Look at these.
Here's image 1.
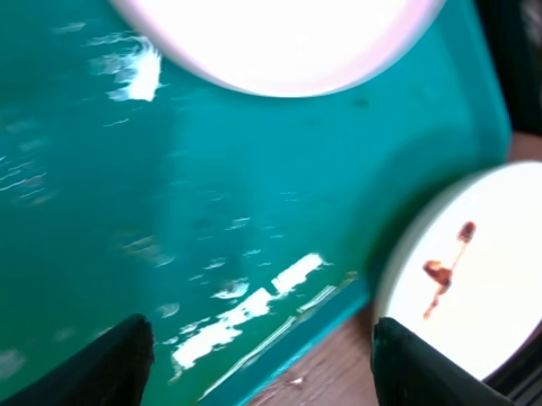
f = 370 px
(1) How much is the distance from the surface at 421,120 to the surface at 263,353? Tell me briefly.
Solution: Somewhere around 18.5 cm.
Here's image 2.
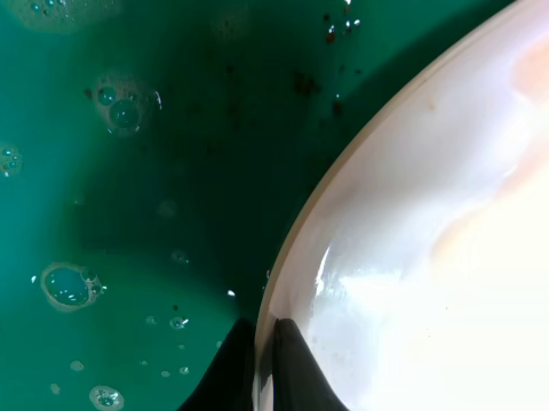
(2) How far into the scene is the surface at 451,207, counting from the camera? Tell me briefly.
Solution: It's about 9.1 cm away.
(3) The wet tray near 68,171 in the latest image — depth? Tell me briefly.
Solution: Its depth is about 8.6 cm.
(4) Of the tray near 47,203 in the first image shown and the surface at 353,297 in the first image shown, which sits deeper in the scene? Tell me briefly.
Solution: I'd go with the surface at 353,297 in the first image shown.
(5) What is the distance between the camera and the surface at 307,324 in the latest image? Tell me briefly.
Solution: Looks like 10.2 cm.
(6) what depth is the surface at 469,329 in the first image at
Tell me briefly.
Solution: Around 29.1 cm.
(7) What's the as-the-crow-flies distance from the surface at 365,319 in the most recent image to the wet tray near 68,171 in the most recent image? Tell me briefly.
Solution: Roughly 8.6 cm in a straight line.
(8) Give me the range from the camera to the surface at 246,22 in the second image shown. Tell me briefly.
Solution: The surface at 246,22 in the second image shown sits about 7.5 cm away.
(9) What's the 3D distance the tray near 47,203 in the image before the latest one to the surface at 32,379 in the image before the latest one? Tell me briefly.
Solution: Close to 9.6 cm.
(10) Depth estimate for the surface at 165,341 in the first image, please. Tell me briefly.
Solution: 21.2 cm from the camera.
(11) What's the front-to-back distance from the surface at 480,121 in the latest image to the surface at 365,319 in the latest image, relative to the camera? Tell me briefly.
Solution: Estimated 2.2 cm.
